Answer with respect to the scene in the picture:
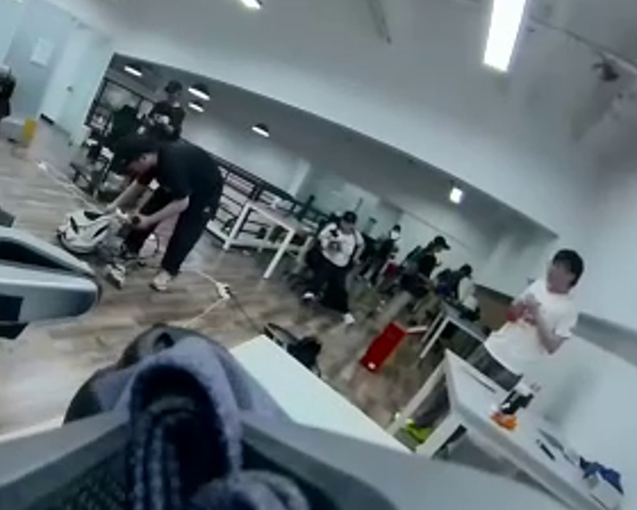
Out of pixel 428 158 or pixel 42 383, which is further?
pixel 428 158

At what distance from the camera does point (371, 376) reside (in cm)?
340.4

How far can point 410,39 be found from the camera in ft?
13.327

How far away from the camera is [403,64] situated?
167.37 inches

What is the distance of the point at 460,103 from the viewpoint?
13.380 feet

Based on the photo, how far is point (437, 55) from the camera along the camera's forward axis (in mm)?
4092

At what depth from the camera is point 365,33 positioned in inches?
171.02

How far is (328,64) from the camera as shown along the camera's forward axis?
4529 millimetres

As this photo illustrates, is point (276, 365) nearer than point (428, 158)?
Yes

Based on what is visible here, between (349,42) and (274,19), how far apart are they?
1248 millimetres

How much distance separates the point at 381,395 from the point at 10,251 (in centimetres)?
332.6

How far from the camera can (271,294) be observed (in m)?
3.774

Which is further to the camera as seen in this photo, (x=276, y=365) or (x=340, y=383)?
(x=340, y=383)

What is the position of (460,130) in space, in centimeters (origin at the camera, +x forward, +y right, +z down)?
(408.9, 170.8, -138.8)

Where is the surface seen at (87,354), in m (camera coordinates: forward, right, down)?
(1.355, -1.060, 0.501)

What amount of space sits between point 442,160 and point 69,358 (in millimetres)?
4187

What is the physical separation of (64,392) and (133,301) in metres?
0.946

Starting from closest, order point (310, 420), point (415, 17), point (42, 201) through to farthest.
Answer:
point (310, 420) → point (42, 201) → point (415, 17)

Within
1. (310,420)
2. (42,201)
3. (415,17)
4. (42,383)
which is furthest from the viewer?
(415,17)

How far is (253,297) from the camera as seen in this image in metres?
3.398

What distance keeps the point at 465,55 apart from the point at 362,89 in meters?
1.303

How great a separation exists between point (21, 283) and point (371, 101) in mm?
4772

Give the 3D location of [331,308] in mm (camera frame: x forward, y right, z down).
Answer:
(4632, 173, 688)
